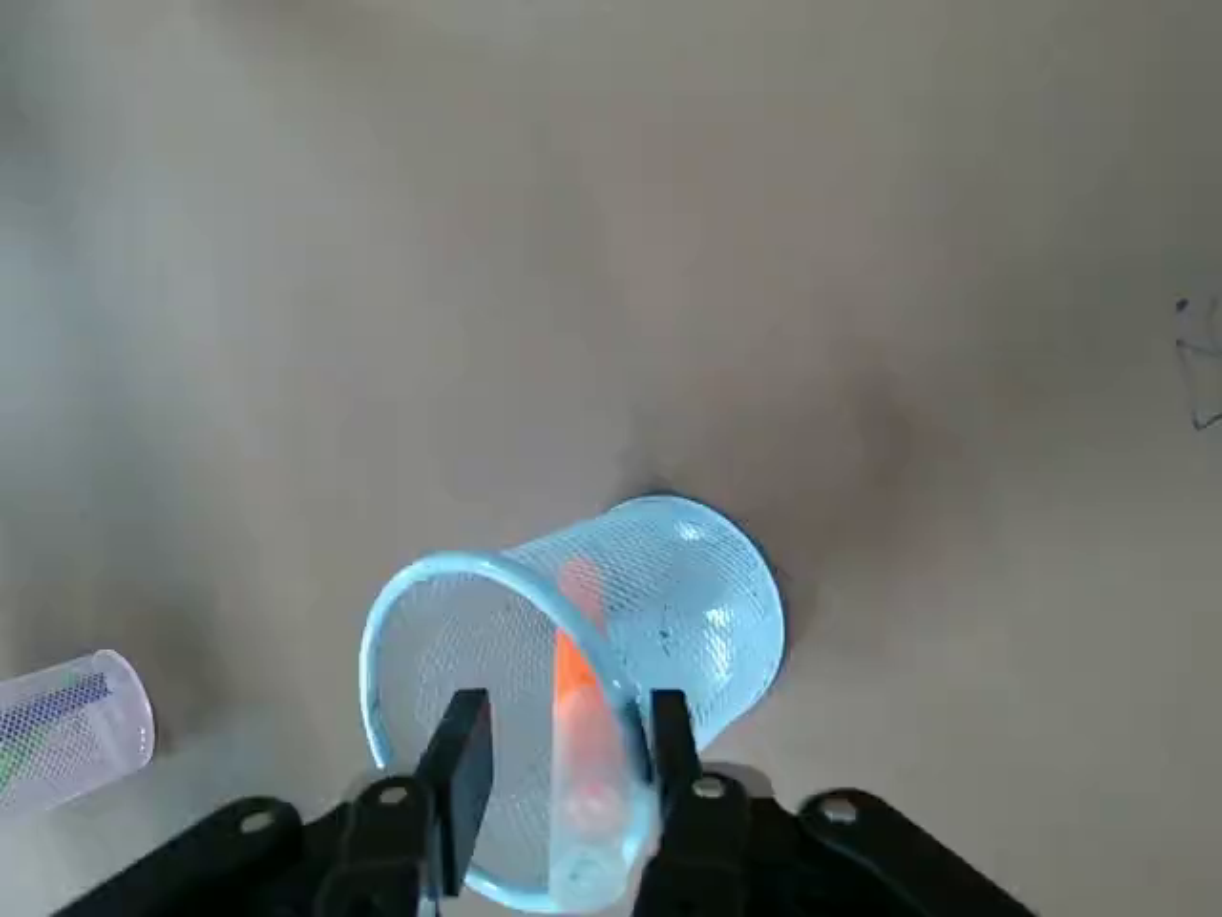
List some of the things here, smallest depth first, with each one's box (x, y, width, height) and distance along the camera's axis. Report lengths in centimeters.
orange translucent marker: [550, 558, 80, 353]; 15.3 cm
white mesh pen holder: [359, 497, 426, 416]; 16.2 cm
white mesh pen holder: [0, 650, 155, 170]; 43.4 cm

